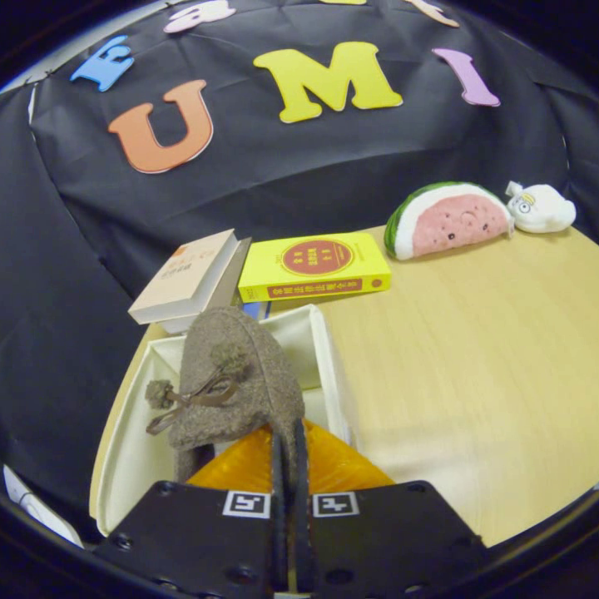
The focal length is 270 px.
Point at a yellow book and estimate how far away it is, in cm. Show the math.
Pixel: (314, 267)
Edges: (241, 272), (386, 259)
Apparent size = sqrt((386 - 241)**2 + (272 - 259)**2) = 146 px
Real size ~ 26.2 cm
Depth = focal length * real size / apparent size = 270 * 26.2 / 146 = 48.5 cm
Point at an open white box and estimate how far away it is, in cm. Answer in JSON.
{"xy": [133, 450], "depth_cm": 17.4}
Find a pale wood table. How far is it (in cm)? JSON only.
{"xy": [492, 374], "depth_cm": 25.3}
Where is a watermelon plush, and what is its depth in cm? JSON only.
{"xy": [448, 220], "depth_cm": 43.0}
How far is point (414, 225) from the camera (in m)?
0.45
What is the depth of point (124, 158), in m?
0.56
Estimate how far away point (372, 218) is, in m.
0.73
